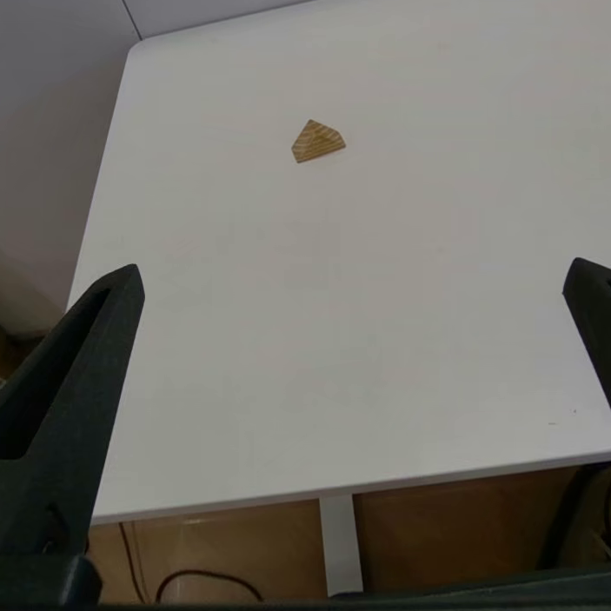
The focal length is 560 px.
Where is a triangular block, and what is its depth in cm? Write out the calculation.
Location: (317, 142)
Endpoints: (292, 146), (336, 130)
Span in pixels = √((336 - 292)² + (146 - 130)²) = 47 px
Real span ≈ 4.4 cm
Distance from the camera = focal length · real span / span in pixels = 560 · 4.4 / 47 = 52.4 cm
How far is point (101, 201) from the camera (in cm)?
54.1
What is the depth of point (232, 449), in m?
0.374
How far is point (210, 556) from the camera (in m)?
1.061
